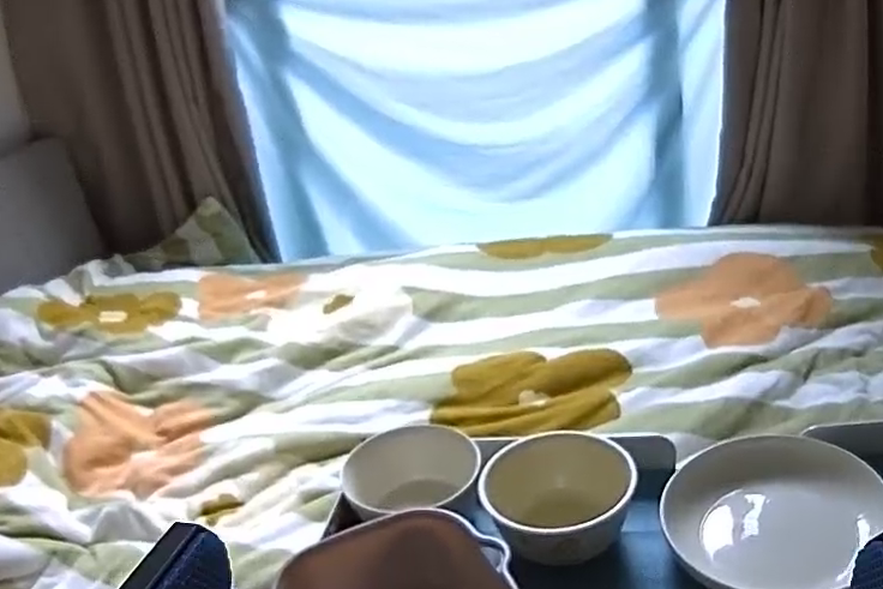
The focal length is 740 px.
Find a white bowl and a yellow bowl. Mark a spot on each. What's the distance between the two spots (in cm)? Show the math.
White bowl: at (410, 473), depth ~ 59.8 cm
Yellow bowl: at (556, 496), depth ~ 56.7 cm
Offset across the image ~ 12.0 cm
Depth offset = 59.8 - 56.7 = 3.1 cm
Distance = sqrt(offset across the image**2 + depth offset**2) = sqrt(12.0**2 + 3.1**2) = 12.4 cm
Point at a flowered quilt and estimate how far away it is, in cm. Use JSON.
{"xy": [425, 354], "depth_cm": 116.2}
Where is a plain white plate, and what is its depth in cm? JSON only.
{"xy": [775, 520], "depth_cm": 53.9}
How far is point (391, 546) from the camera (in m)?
0.502
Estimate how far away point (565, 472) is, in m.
0.570
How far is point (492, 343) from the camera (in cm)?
117.5
